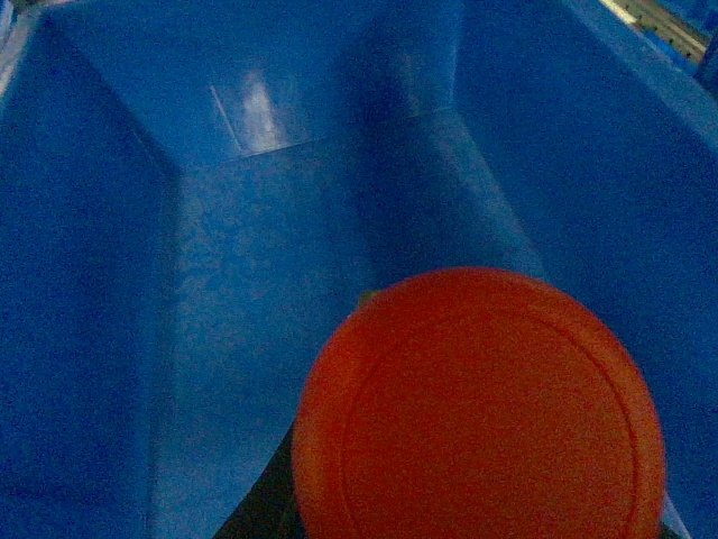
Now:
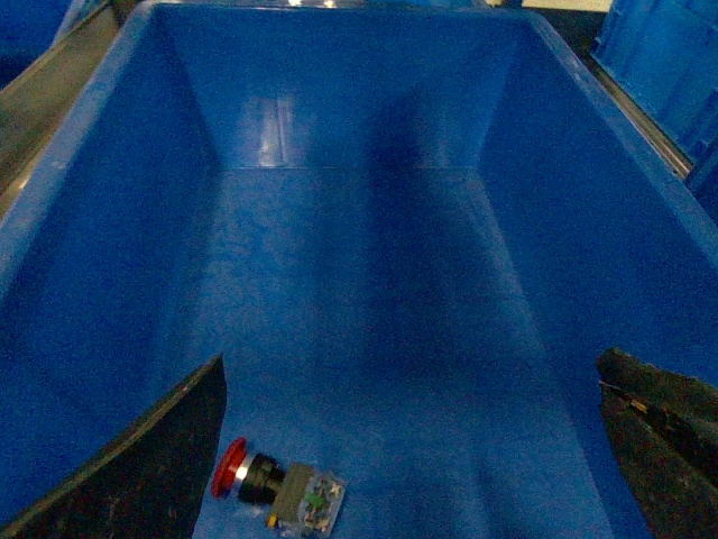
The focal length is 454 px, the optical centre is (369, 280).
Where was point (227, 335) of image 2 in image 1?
[211, 358]
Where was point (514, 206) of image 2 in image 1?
[502, 142]
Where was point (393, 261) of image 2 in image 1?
[378, 235]
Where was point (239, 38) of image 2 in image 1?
[147, 23]
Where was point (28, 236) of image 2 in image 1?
out of view
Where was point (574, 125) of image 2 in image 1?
[548, 30]
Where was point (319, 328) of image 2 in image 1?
[307, 330]
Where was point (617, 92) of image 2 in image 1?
out of view
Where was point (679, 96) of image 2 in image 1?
out of view
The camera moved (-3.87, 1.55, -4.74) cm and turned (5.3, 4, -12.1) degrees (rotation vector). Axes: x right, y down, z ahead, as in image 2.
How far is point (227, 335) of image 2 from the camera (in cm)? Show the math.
Match in image 1: (211, 358)
Lens distortion: small
With the camera's turn undone = (211, 358) rotated by (-5.3, -4, 12.1) degrees = (153, 364)
Shift in x = 153 - 227 = -74 px
Pixels from centre = 153 - 369 = -216 px
Depth = (focal length * move right - pixels from centre * move ahead) / shift = (454 * (-3.87) - (-216) * (-4.74)) / (-74) = (-1756.98 - 1023.84) / (-74) = -2780.82 / (-74) = 37.6 cm
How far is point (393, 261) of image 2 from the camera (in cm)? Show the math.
Match in image 1: (378, 235)
Lens distortion: small
With the camera's turn undone = (378, 235) rotated by (-5.3, -4, 12.1) degrees = (351, 276)
Shift in x = 351 - 393 = -42 px
Pixels from centre = 351 - 369 = -18 px
Depth = (focal length * move right - pixels from centre * move ahead) / shift = (454 * (-3.87) - (-18) * (-4.74)) / (-42) = (-1756.98 - 85.32) / (-42) = -1842.3 / (-42) = 43.9 cm
